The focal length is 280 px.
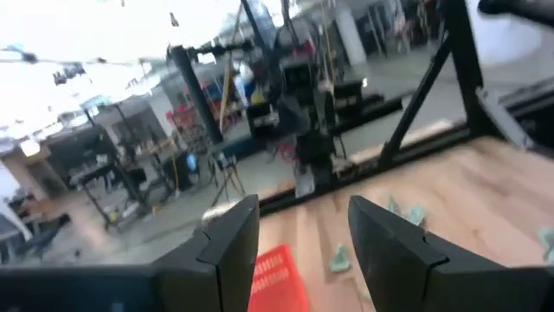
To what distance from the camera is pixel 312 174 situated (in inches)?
26.13

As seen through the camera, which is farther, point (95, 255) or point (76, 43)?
point (95, 255)

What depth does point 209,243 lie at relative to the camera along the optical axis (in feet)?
0.22

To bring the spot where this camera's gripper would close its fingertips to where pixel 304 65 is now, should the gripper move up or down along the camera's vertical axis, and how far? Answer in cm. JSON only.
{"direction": "up", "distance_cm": 16.7}

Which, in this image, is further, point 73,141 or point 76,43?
point 73,141

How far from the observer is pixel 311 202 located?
2.094ft

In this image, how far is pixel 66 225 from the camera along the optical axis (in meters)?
3.79

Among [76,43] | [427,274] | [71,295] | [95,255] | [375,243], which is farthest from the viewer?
[95,255]

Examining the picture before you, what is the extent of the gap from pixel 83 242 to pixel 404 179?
4.17 meters

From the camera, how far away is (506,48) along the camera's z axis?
2.69 m

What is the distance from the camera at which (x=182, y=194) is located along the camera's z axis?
11.813 ft

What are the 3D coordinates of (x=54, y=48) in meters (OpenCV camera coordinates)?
(-1.983, -0.971, 2.437)

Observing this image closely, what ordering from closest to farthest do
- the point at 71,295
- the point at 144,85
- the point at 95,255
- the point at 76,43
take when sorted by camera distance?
the point at 71,295, the point at 76,43, the point at 95,255, the point at 144,85

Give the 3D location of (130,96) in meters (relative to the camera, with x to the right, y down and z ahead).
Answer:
(-1.830, -0.759, 3.414)

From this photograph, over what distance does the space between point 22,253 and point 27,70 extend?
2129mm

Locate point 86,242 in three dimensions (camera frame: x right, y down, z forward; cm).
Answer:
(-244.2, 105.4, 350.2)

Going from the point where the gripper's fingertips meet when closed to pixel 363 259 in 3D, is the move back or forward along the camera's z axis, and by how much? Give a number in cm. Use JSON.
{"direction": "back", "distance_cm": 1.8}

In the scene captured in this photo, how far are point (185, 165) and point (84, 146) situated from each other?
1.32 meters

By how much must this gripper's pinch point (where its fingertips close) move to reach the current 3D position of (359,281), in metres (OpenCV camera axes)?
(0.100, 0.150, 0.275)

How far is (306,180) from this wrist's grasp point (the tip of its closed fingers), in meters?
0.56

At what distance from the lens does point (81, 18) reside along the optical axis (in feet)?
7.59

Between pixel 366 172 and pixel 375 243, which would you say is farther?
pixel 366 172

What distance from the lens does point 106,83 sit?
3345mm

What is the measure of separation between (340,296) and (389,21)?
3765 mm

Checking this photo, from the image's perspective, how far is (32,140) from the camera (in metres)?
3.53

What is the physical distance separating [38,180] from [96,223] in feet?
2.99

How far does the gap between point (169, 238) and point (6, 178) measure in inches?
102.97
